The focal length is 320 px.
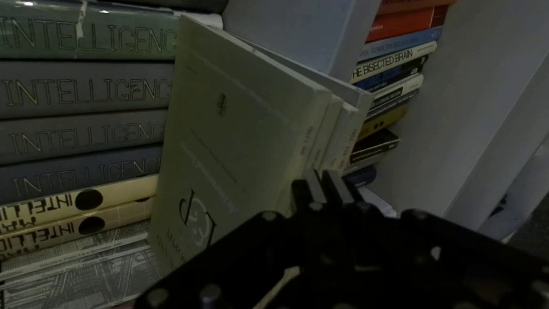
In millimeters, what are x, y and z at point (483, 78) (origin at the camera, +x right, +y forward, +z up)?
(300, 480, 109)

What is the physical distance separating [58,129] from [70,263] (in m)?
0.145

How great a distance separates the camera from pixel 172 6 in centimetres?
25.2

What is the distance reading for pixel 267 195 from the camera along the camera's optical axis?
18.3 cm

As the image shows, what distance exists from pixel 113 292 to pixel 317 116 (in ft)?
0.921

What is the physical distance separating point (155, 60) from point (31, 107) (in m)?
0.096

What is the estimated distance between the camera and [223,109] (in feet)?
0.707

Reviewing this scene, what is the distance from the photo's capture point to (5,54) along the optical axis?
0.664 ft

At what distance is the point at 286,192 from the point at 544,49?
448mm

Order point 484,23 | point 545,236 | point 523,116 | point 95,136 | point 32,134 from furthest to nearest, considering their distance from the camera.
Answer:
point 545,236, point 523,116, point 484,23, point 95,136, point 32,134

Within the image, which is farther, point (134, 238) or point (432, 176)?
point (432, 176)

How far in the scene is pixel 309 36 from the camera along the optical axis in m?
0.208

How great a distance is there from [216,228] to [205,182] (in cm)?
3.5

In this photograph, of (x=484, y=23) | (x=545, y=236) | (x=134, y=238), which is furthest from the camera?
(x=545, y=236)

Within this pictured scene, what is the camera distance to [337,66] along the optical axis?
0.200m

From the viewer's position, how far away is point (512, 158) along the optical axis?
0.755 meters

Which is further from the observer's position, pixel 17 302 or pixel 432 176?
pixel 432 176

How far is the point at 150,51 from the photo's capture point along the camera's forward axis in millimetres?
255

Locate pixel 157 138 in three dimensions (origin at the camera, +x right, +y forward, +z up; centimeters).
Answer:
(-11.1, 30.2, 1.5)

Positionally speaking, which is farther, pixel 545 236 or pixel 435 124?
pixel 545 236

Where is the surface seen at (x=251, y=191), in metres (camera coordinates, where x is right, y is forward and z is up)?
(-0.014, 0.196, -0.022)

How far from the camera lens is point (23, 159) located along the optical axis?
0.245 meters

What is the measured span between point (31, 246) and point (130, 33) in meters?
0.211
